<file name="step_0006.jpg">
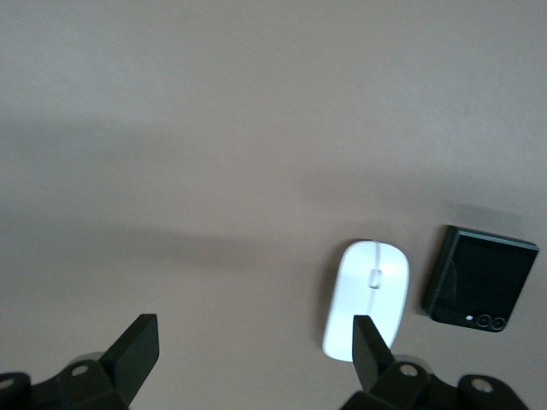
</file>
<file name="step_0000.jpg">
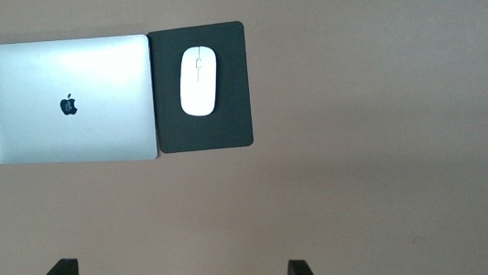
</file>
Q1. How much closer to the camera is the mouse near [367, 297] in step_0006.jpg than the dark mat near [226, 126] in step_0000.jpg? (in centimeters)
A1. 34.4 centimeters

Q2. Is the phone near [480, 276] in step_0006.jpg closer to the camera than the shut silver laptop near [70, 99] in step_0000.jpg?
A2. yes

